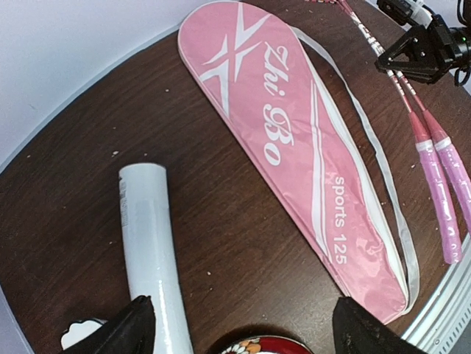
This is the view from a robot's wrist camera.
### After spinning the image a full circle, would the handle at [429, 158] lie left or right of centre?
right

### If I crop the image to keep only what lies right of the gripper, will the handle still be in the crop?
yes

